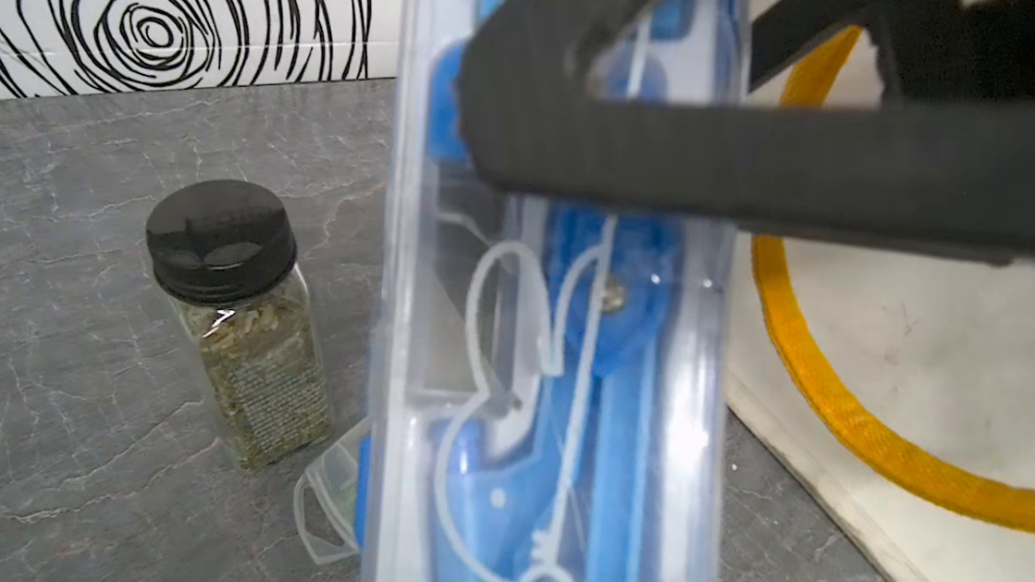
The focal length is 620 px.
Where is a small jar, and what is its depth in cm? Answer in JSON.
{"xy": [242, 331], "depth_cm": 20.1}
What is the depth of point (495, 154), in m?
0.071
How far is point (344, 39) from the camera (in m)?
0.481
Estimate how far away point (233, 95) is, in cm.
42.4
